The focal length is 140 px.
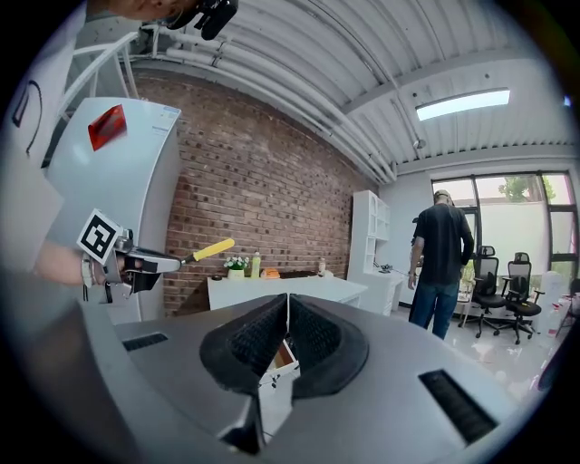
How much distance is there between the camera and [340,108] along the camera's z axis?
1.431 m

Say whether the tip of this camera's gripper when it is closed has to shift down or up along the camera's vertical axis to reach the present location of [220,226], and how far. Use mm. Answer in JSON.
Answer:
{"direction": "up", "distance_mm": 82}

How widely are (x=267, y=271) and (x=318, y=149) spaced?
160.5 cm

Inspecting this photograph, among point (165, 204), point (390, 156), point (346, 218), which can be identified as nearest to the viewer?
point (165, 204)

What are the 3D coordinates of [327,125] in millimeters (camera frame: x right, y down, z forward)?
(472, -1338, 1478)

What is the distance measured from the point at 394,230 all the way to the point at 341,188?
1.531 meters

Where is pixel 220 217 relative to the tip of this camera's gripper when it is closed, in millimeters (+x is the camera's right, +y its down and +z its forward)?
(-538, -153, 892)

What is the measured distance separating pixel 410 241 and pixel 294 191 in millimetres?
2374

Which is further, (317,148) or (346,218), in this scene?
(346,218)

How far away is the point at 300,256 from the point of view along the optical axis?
1.448 m

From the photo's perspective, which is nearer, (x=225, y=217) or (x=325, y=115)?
(x=225, y=217)

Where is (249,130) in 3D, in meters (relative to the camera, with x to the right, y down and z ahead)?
(-0.389, -0.939, 1.108)

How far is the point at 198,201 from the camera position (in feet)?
2.947

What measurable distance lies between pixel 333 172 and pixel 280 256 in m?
1.344

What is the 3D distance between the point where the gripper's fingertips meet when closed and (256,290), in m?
0.842

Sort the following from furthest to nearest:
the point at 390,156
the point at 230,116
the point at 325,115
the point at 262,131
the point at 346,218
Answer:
the point at 390,156, the point at 346,218, the point at 325,115, the point at 262,131, the point at 230,116

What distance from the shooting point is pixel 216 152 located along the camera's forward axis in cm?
95.5

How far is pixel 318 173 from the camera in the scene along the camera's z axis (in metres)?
1.620

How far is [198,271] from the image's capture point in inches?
35.11

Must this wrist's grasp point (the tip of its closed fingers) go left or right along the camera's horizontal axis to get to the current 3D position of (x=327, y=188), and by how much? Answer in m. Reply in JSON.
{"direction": "right", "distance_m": 0.485}

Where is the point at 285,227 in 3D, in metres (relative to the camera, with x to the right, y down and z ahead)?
(-0.047, -0.028, 1.346)

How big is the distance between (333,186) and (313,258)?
100.7 centimetres

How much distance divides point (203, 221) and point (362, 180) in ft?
8.412

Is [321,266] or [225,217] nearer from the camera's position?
[225,217]

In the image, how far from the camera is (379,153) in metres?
1.767

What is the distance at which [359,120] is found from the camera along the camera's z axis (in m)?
1.563

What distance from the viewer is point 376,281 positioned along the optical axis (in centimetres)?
151.2
